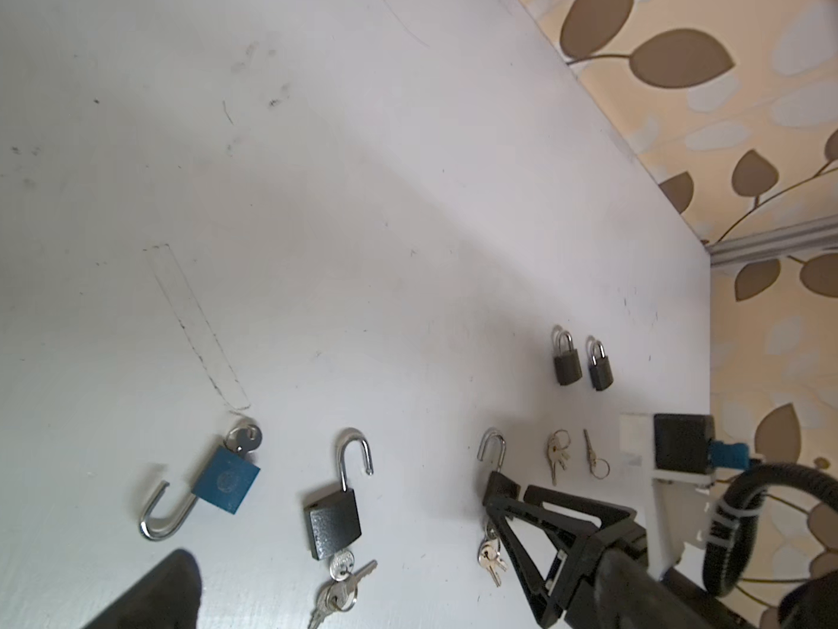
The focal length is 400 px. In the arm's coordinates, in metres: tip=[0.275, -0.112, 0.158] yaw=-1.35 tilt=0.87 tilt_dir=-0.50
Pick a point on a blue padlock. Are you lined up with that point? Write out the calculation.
Blue padlock: pixel (225, 480)
Spot straight below the gripper: (227, 490)
Error right in the picture ≈ -0.001 m
Error up in the picture ≈ 0.005 m
Picture right, in the arm's axes = (cos(yaw), sin(yaw)) = (cos(-1.35), sin(-1.35)) = (0.219, -0.976)
Picture up, in the arm's axes = (-sin(yaw), cos(yaw)) = (0.976, 0.219)
Move = error right * picture right + error up * picture up = -0.001 * (0.219, -0.976) + 0.005 * (0.976, 0.219) = (0.005, 0.002) m
Goal = tip + move = (0.275, -0.112) + (0.005, 0.002) = (0.280, -0.110) m
Length of the move = sqrt(0.005^2 + 0.002^2) = 0.005 m
Lined up (within 0.02 m)? 0.005 < 0.02, so yes
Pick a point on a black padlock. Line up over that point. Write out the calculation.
Black padlock: pixel (597, 362)
Spot straight below the gripper: (227, 490)
Error right in the picture ≈ 0.388 m
Error up in the picture ≈ 0.086 m
Picture right, in the arm's axes = (cos(yaw), sin(yaw)) = (cos(-1.35), sin(-1.35)) = (0.219, -0.976)
Picture up, in the arm's axes = (-sin(yaw), cos(yaw)) = (0.976, 0.219)
Move = error right * picture right + error up * picture up = 0.388 * (0.219, -0.976) + 0.086 * (0.976, 0.219) = (0.169, -0.360) m
Goal = tip + move = (0.275, -0.112) + (0.169, -0.360) = (0.444, -0.472) m
Length of the move = sqrt(0.169^2 + (-0.360)^2) = 0.398 m
Lined up to begin with (within 0.02 m)? 0.398 >= 0.02, so no
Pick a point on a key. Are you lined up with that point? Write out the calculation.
Key: pixel (324, 604)
Spot straight below the gripper: (227, 490)
Error right in the picture ≈ 0.061 m
Error up in the picture ≈ -0.069 m
Picture right, in the arm's axes = (cos(yaw), sin(yaw)) = (cos(-1.35), sin(-1.35)) = (0.219, -0.976)
Picture up, in the arm's axes = (-sin(yaw), cos(yaw)) = (0.976, 0.219)
Move = error right * picture right + error up * picture up = 0.061 * (0.219, -0.976) + (-0.069) * (0.976, 0.219) = (-0.054, -0.075) m
Goal = tip + move = (0.275, -0.112) + (-0.054, -0.075) = (0.221, -0.187) m
Length of the move = sqrt((-0.054)^2 + (-0.075)^2) = 0.092 m
Lined up (within 0.02 m)? 0.092 >= 0.02, so no
